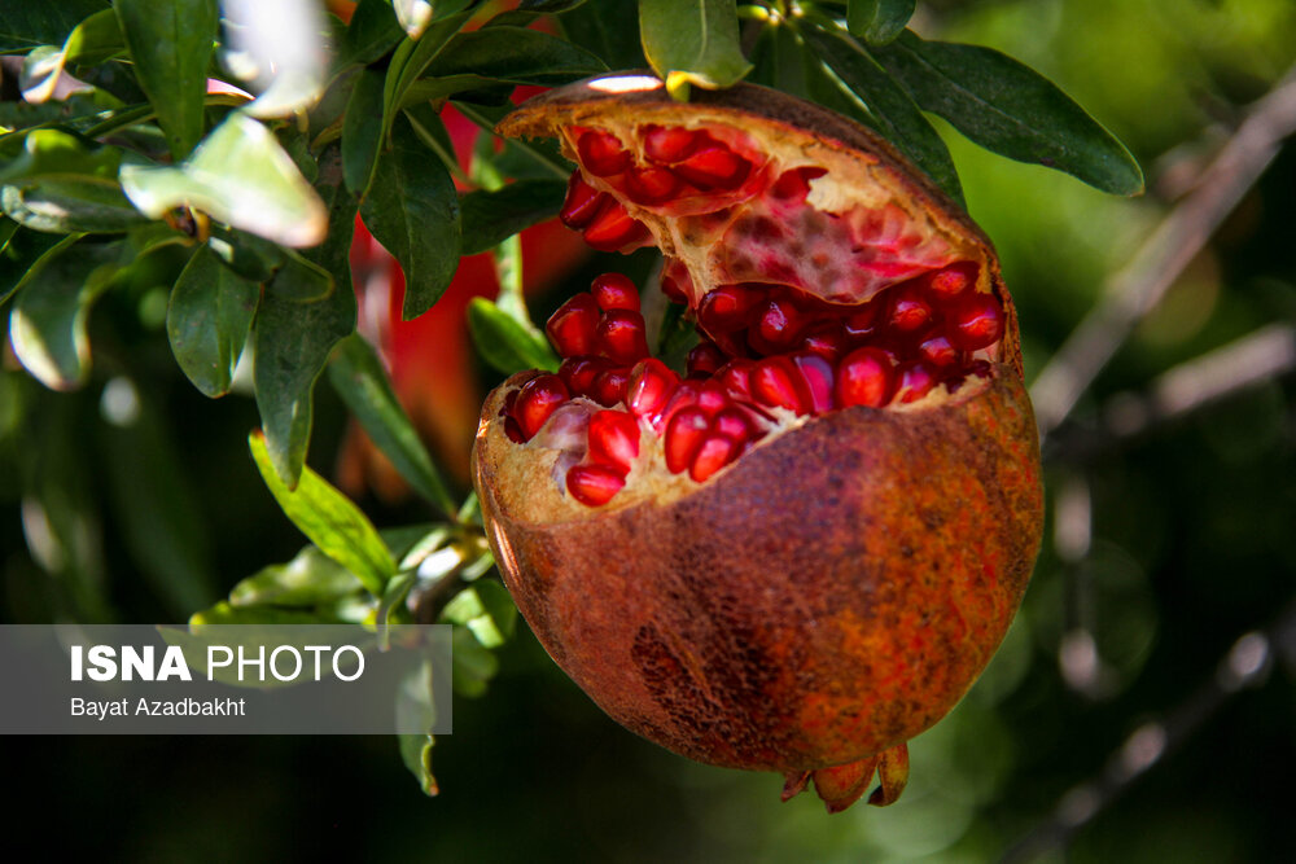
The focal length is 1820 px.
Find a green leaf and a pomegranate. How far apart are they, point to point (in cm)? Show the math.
Green leaf: pixel (305, 334), depth ≈ 25.8 cm
Pomegranate: pixel (769, 439), depth ≈ 24.7 cm
Difference in the image plane ≈ 6.7 cm
Depth difference = 25.8 - 24.7 = 1.1 cm
Straight-line distance = sqrt(difference in the image plane^2 + depth difference^2) = sqrt(6.7^2 + 1.1^2) = 6.8 cm
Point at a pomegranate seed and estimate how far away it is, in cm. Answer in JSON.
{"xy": [714, 169], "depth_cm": 27.3}
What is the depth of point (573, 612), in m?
0.254
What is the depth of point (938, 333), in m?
0.278
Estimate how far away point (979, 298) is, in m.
0.276
